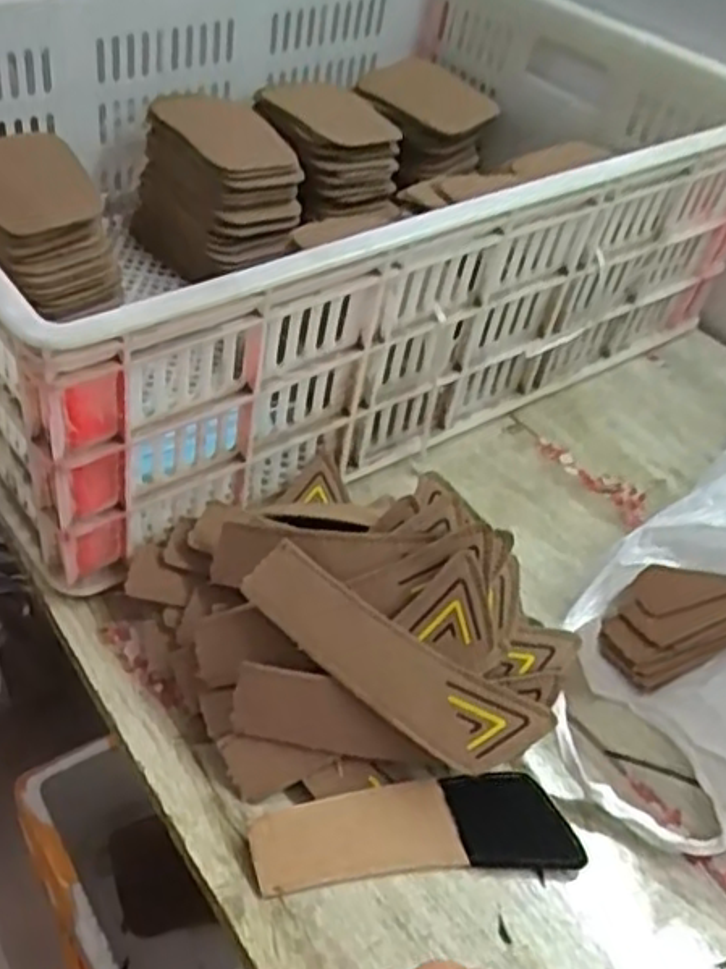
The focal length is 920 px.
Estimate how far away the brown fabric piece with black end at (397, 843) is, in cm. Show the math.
Endpoints: (247, 845), (568, 821)
Actual size ≈ 15.2 cm
Size in the image = √((568 - 247)² + (845 - 821)²) = 322 px
Depth = focal length · actual size / size in the image = 920 · 15.2 / 322 = 43.4 cm
